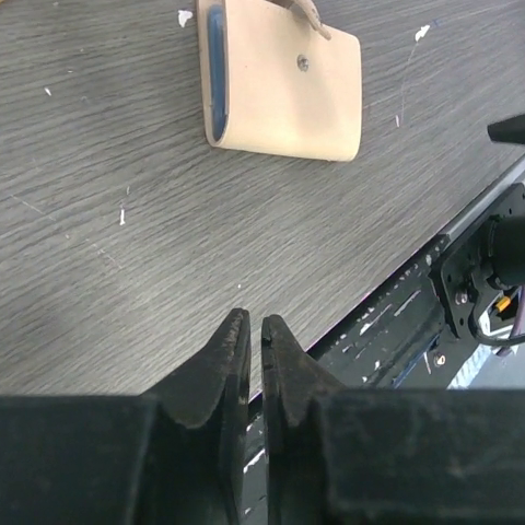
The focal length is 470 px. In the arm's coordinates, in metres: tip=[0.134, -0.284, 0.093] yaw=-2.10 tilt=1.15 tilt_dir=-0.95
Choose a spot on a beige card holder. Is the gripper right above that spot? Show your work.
Beige card holder: pixel (289, 79)
Where the gripper would land: (133, 320)
Offset right in the picture ≈ 0.070 m
Offset up in the picture ≈ 0.124 m
Picture right, in the arm's axes = (cos(yaw), sin(yaw)) = (cos(-2.10), sin(-2.10)) = (-0.505, -0.863)
Picture up, in the arm's axes = (-sin(yaw), cos(yaw)) = (0.863, -0.505)
Move = offset right × picture right + offset up × picture up = 0.070 × (-0.505, -0.863) + 0.124 × (0.863, -0.505) = (0.072, -0.123) m
New position = tip + move = (0.134, -0.284) + (0.072, -0.123) = (0.206, -0.407) m
Distance to move = √(0.072² + (-0.123)²) = 0.143 m
Lined up (within 0.02 m)? 0.143 ≥ 0.02, so no
